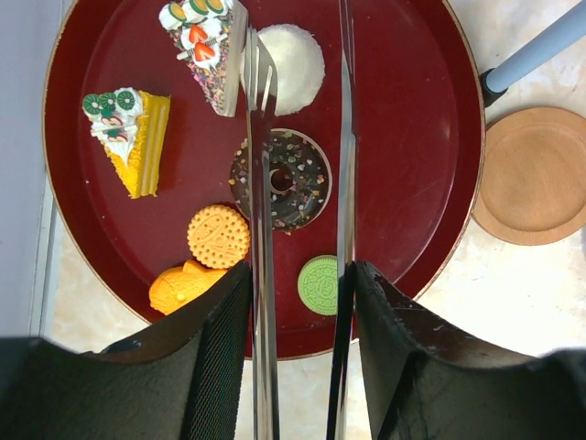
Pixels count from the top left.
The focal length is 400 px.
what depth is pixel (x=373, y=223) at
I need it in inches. approx. 11.0 inches
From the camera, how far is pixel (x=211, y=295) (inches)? approx. 4.2 inches
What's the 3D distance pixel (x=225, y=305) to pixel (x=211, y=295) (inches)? approx. 0.4 inches
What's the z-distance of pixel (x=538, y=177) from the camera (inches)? approx. 9.9 inches
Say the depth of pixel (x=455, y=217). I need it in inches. approx. 9.9 inches
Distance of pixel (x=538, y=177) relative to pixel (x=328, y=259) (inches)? approx. 5.9 inches
